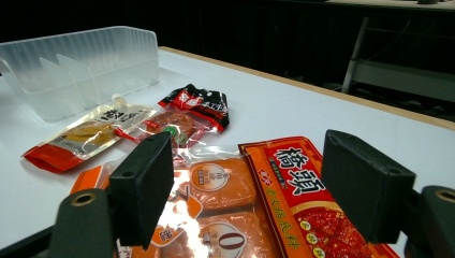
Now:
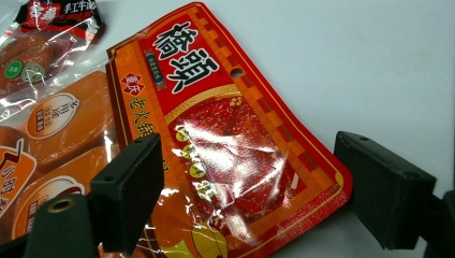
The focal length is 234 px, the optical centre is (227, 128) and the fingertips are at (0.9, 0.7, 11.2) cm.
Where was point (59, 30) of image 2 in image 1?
[200, 116]
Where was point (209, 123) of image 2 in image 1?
[323, 223]
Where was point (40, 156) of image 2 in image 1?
[204, 202]
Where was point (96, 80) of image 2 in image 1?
[238, 164]
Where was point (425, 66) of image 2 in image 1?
out of view
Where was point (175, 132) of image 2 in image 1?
[299, 222]
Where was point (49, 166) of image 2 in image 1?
[213, 211]
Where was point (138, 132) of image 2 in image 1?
[275, 213]
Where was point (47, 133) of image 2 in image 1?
[208, 188]
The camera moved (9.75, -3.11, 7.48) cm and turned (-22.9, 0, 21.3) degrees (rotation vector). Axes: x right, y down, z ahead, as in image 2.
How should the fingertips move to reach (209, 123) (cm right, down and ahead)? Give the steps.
In image 1: (323, 223)
Lens distortion: small
Without the rotation = (323, 223) rotated by (22.9, 0, -21.3) degrees = (328, 88)
Parallax in x = 328 - 209 = 119 px
Pixels from centre = 328 - 227 = 101 px
Depth = (focal length × move right - pixels from centre × move ahead) / parallax = (234 × 9.75 - 101 × 7.48) / 119 = (2281.5 - 755.48) / 119 = 1526.02 / 119 = 12.8 cm
Right of the camera = (x - centre x) × depth / focal length = (209 - 227) × 12.8 / 234 = -1.0 cm
Down from the camera = (y - centre y) × depth / focal length = (123 - 128) × 12.8 / 234 = -0.3 cm
From the fingertips = (right, down, depth) - fingertips = (-1.0, -0.3, 12.8) - (0.9, 0.7, 11.2) = (-1.9, -1.0, 1.6) cm
Between the fingers? no
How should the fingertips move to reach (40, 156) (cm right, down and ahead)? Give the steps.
In image 1: (204, 202)
Lens distortion: small
Without the rotation = (204, 202) rotated by (22.9, 0, -21.3) degrees = (215, 111)
Parallax in x = 215 - 40 = 175 px
Pixels from centre = 215 - 227 = -12 px
Depth = (focal length × move right - pixels from centre × move ahead) / parallax = (234 × 9.75 - (-12) × 7.48) / 175 = (2281.5 - (-89.76)) / 175 = 2371.26 / 175 = 13.6 cm
Right of the camera = (x - centre x) × depth / focal length = (40 - 227) × 13.6 / 234 = -10.9 cm
Down from the camera = (y - centre y) × depth / focal length = (156 - 128) × 13.6 / 234 = 1.6 cm
From the fingertips = (right, down, depth) - fingertips = (-10.9, 1.6, 13.6) - (0.9, 0.7, 11.2) = (-11.8, 0.9, 2.4) cm
Between the fingers? no
